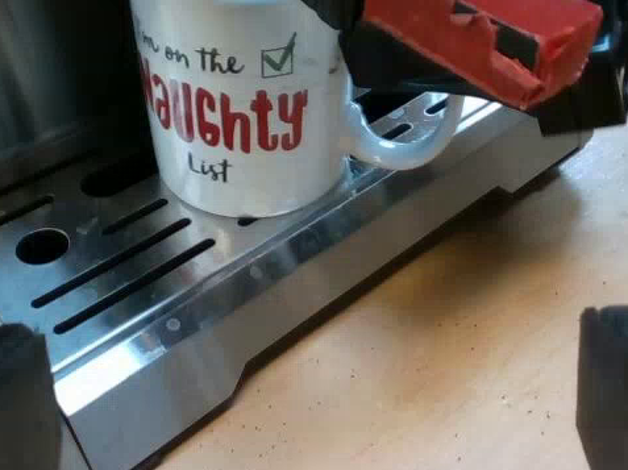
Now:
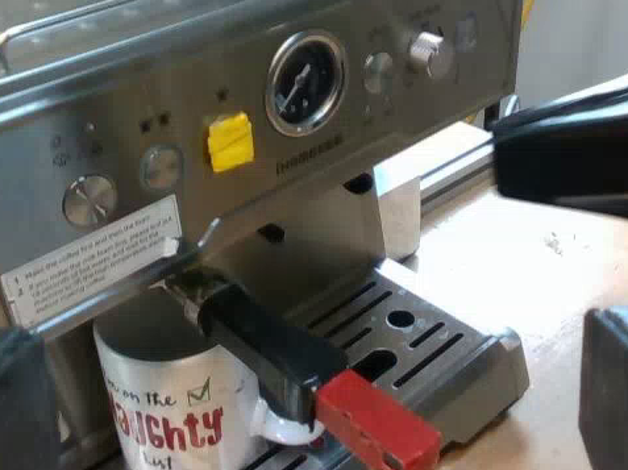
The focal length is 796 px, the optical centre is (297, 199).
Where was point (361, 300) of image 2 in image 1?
hidden
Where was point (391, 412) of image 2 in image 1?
out of view
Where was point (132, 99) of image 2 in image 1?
out of view
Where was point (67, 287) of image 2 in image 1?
out of view
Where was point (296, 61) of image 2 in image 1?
out of view
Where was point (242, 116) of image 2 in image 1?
out of view
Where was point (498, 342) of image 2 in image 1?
hidden
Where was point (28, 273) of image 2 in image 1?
out of view
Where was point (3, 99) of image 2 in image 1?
out of view
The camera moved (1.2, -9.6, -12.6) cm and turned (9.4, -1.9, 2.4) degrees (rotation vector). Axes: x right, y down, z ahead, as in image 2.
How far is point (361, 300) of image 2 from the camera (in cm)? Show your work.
Same point in image 1: hidden, so can't triangulate
Depth ≈ 56.5 cm
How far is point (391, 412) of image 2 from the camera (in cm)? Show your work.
Same point in image 1: out of view, so can't triangulate
Depth ≈ 29.0 cm
